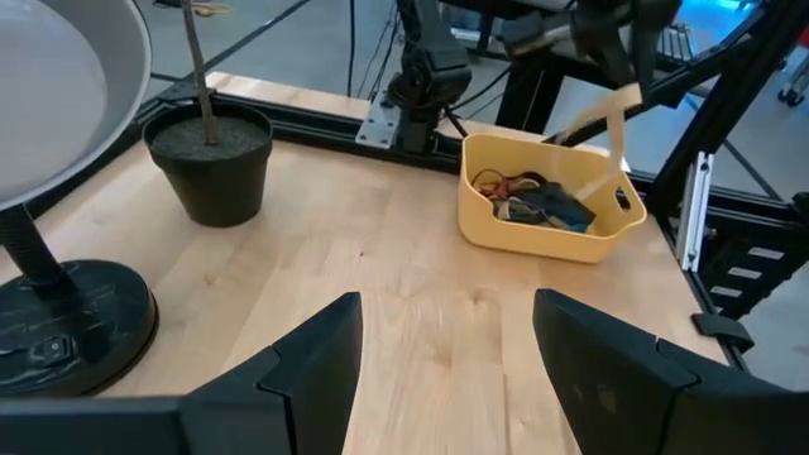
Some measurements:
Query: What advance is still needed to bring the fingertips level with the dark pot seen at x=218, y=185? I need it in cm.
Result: 29.3 cm along the approach axis.
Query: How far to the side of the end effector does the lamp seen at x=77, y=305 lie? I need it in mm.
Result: Looks like 273 mm left.
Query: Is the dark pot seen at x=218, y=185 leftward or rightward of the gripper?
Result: Left, no doubt.
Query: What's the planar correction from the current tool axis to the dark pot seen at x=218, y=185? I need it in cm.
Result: Move the gripper 19.7 cm left and 3.8 cm down.
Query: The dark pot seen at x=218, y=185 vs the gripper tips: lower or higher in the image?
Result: In the image, the dark pot seen at x=218, y=185 appears higher than the gripper tips.
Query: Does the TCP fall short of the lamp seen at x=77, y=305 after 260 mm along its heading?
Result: No.
